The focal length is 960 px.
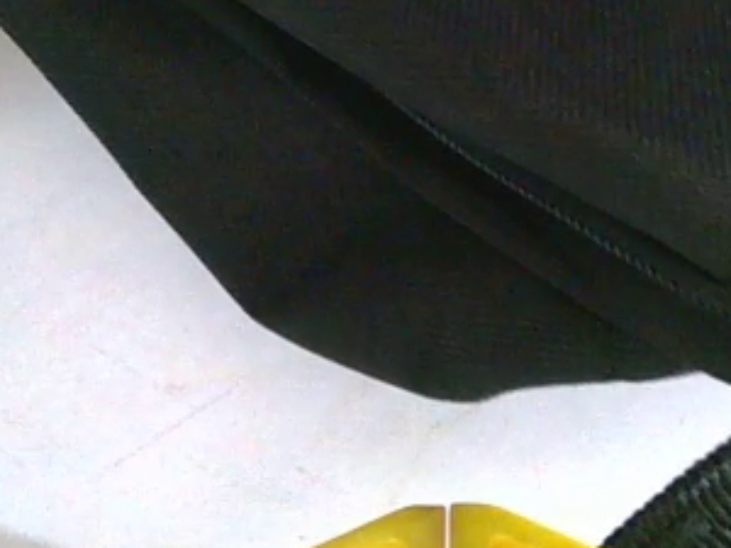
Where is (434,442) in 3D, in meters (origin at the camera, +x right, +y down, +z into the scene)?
(0.014, 0.033, 0.193)

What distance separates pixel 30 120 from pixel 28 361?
0.154 feet

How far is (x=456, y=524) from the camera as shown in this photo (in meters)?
0.09

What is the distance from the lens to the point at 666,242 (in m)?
0.12

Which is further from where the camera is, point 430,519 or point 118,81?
point 118,81

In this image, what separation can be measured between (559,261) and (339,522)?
8.0 centimetres

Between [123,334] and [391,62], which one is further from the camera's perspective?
[123,334]

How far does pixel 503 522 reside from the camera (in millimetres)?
86

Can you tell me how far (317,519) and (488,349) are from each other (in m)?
0.06

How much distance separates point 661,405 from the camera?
0.19m

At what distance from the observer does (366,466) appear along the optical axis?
0.19m

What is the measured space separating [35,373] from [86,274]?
0.84 inches

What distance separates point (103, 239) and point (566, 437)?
0.328ft

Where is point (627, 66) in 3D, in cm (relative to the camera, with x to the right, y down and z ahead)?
(3.7, -2.9, 13.0)

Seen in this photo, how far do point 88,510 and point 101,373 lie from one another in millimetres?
26

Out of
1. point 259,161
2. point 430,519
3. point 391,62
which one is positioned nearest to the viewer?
point 430,519

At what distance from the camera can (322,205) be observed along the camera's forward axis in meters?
0.18

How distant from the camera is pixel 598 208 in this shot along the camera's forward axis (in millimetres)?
128

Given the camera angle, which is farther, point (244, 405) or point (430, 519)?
point (244, 405)

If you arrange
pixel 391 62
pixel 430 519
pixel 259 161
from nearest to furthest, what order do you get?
pixel 430 519
pixel 391 62
pixel 259 161

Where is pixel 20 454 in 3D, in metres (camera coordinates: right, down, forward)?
(-0.066, 0.034, 0.192)

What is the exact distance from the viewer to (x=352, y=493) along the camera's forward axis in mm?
193

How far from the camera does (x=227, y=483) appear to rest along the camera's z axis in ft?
0.63
